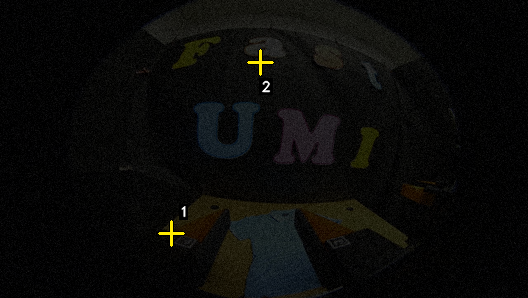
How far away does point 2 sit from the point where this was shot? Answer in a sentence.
It's roughly 563 mm from the lens.

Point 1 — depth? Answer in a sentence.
Its depth is about 66 mm.

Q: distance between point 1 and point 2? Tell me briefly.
Looks like 797 mm.

